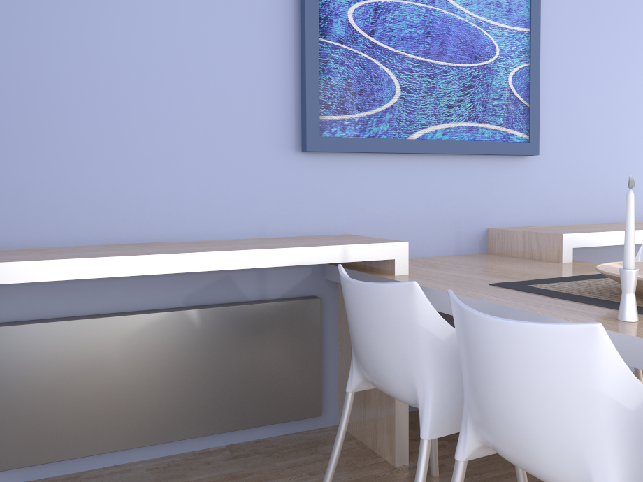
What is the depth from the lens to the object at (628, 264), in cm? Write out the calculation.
Edges: (630, 174), (629, 321)
True size parallel to the image plane ≈ 34.7 cm
Size in the image = √((630 − 629)² + (321 − 174)²) = 147 px
Focal length ≈ 620 px
Distance from the camera = focal length × true size / size in the image = 620 × 34.7 / 147 = 146.4 cm
